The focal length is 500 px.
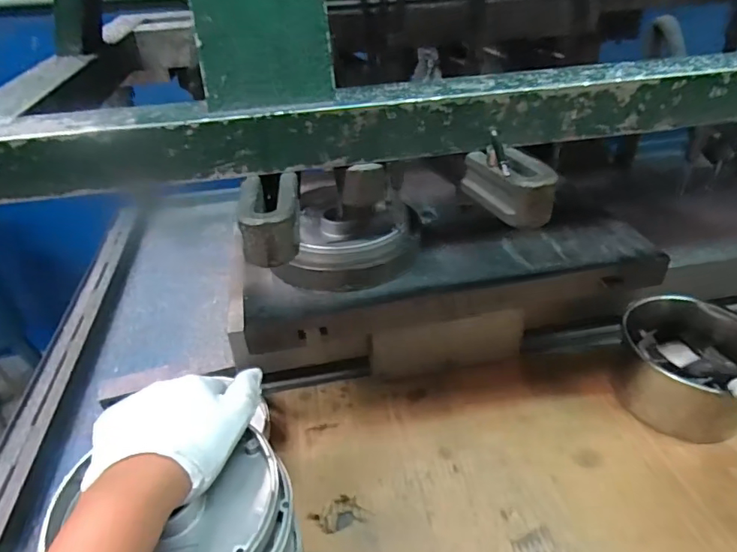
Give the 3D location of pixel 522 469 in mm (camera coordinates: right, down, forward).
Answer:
(155, 195, 504)

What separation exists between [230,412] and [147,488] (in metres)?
0.073

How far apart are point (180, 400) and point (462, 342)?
336 millimetres

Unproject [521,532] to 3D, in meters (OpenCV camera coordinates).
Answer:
(0.139, 0.233, 0.454)

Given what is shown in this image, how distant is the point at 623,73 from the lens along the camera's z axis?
0.306 m

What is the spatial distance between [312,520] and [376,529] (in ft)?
0.194

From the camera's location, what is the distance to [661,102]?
312 millimetres

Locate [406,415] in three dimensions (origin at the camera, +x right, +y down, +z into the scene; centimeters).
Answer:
(4.3, 15.7, 56.4)

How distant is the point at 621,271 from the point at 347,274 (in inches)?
10.88

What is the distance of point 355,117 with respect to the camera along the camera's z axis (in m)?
0.282

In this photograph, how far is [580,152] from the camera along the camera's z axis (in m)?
1.148

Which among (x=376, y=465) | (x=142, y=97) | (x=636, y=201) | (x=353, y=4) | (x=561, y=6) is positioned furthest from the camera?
(x=636, y=201)

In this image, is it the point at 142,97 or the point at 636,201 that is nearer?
the point at 142,97

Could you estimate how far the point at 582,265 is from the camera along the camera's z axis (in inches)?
19.65

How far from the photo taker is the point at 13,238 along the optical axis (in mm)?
1592

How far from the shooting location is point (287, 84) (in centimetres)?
27.6

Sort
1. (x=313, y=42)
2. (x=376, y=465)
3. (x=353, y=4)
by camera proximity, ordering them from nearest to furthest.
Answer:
(x=313, y=42) → (x=353, y=4) → (x=376, y=465)

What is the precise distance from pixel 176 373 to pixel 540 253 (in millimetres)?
583

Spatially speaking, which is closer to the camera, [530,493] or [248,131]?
[248,131]

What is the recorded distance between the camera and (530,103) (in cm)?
29.6

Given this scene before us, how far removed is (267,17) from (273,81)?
0.032 meters

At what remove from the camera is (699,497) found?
18.78 inches

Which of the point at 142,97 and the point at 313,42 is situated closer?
the point at 313,42
